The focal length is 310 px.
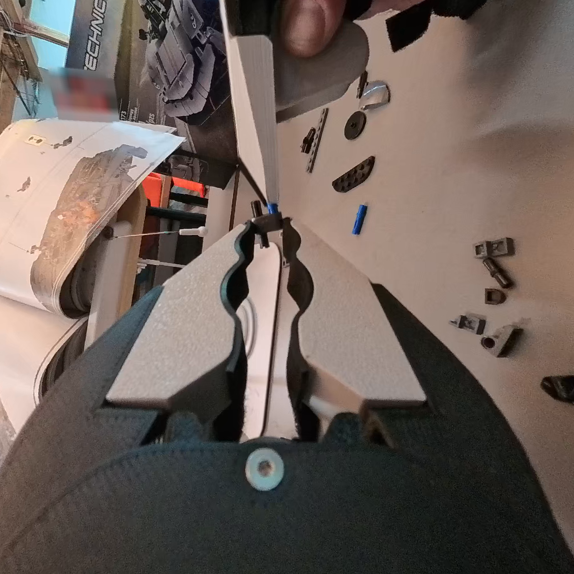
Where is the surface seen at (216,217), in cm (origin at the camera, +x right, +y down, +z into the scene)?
(-13.9, -13.8, 58.3)

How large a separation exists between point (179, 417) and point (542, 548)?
0.059m

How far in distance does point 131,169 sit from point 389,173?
245 mm

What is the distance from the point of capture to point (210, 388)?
6.9 centimetres

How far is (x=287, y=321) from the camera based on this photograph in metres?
0.328

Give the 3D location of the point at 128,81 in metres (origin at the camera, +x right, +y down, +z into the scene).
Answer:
(-0.229, -0.297, 0.404)

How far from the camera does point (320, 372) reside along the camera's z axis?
0.234 feet

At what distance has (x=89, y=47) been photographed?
37.4 centimetres

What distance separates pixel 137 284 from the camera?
1.293m

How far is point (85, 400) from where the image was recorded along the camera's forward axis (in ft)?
0.208

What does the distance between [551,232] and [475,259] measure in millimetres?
34

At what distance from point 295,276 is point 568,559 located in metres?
0.076

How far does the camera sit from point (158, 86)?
42.5 centimetres

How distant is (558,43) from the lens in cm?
14.2

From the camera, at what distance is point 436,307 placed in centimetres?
18.9

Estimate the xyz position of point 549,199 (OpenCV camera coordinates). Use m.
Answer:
(0.118, -0.040, 0.145)

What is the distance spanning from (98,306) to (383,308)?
0.278 metres

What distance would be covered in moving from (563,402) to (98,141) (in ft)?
1.380
